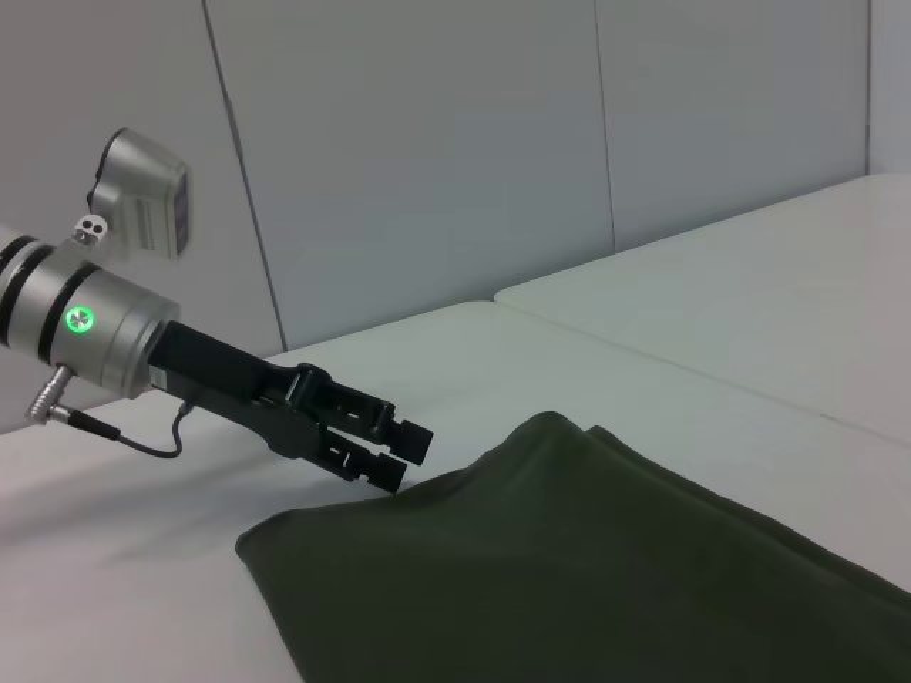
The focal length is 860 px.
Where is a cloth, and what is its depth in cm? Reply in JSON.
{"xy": [558, 561], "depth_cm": 40.3}
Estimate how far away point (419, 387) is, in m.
0.66
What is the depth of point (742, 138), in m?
1.00
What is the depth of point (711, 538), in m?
0.40
